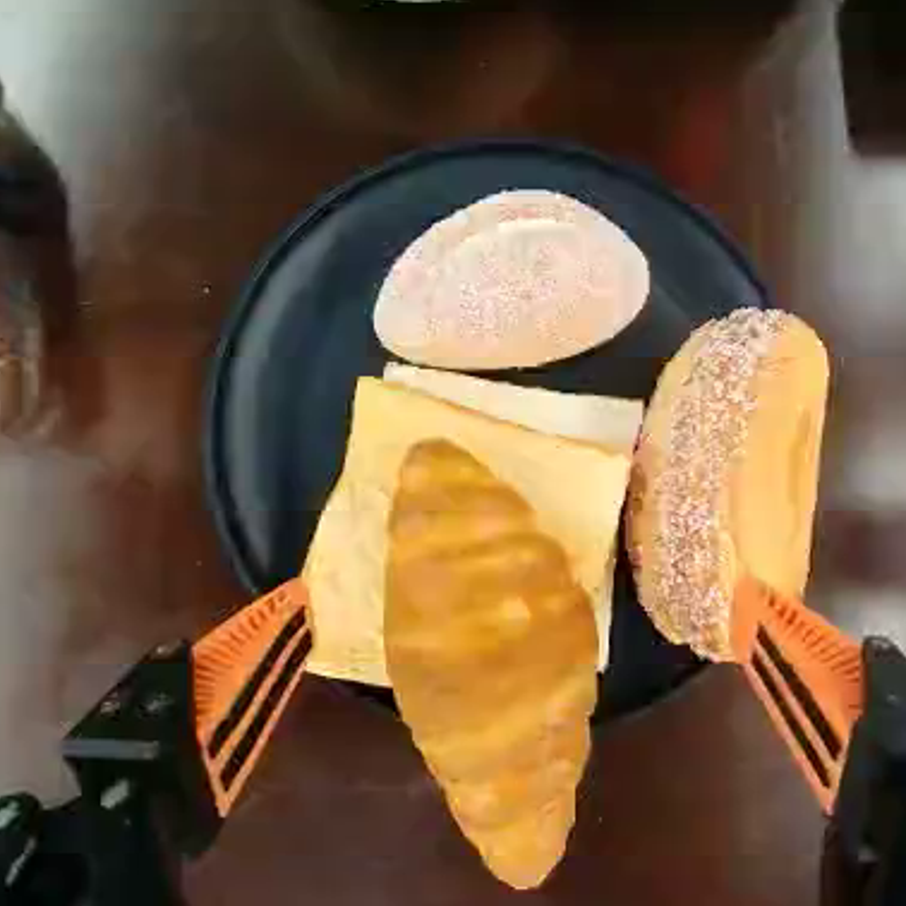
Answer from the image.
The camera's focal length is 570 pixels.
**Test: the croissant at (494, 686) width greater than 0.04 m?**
Yep

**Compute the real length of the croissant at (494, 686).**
0.126 m

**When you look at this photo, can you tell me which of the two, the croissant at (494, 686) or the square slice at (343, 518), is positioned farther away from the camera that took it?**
The square slice

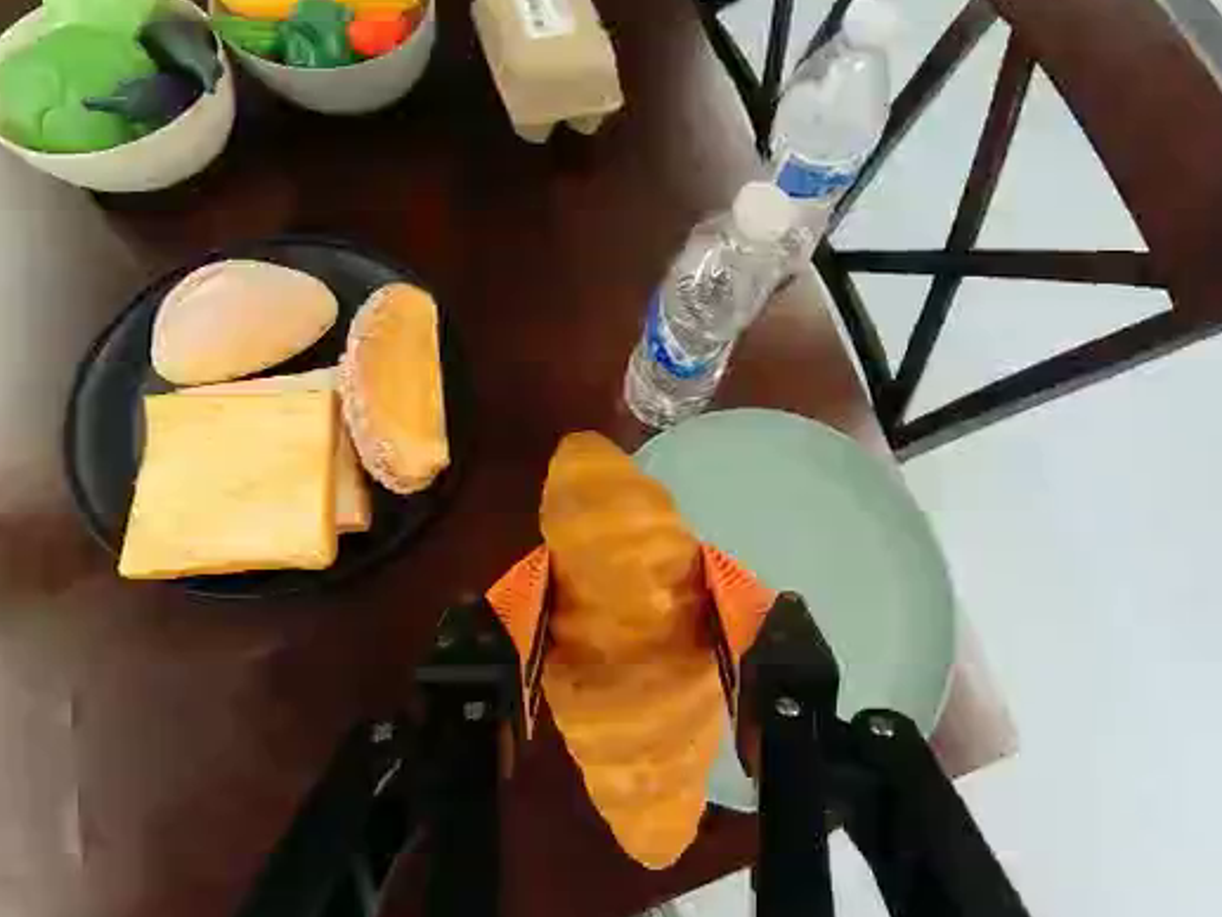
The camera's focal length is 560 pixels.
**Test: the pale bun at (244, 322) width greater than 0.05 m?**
Yep

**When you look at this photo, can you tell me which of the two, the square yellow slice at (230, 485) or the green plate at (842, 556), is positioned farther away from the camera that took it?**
The green plate

